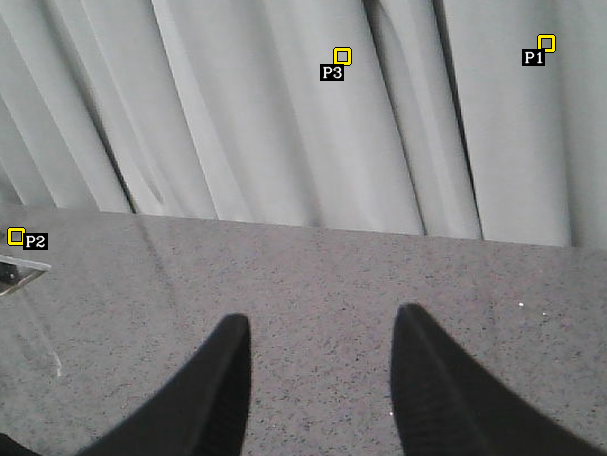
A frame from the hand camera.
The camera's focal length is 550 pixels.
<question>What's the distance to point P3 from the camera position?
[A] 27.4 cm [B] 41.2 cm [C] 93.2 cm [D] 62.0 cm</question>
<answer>D</answer>
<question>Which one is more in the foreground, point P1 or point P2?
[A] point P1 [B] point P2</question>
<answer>A</answer>
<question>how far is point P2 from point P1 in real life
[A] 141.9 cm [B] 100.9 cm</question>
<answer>B</answer>
